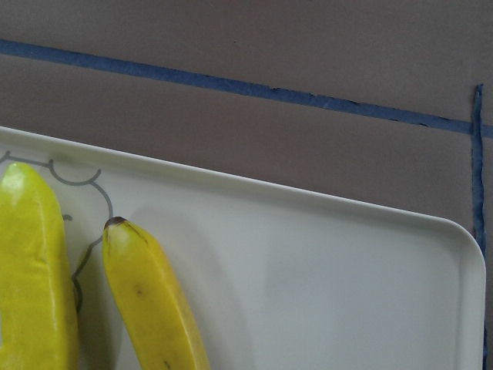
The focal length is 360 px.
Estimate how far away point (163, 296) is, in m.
0.186
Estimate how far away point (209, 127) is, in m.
0.244
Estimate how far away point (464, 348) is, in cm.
23.9
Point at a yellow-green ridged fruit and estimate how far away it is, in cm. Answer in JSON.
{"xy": [155, 310], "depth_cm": 18.4}
